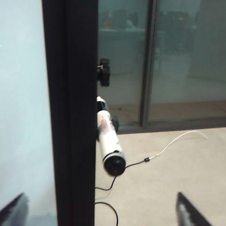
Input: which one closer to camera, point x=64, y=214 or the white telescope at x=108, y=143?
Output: The white telescope at x=108, y=143
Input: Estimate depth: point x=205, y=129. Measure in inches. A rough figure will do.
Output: Around 81 in
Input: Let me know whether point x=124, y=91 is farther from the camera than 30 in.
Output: Yes
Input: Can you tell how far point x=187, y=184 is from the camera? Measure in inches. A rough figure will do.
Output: Around 54 in
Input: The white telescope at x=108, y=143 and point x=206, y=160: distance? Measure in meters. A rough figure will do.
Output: Around 1.65 m
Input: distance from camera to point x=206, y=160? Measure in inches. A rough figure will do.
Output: Around 63 in
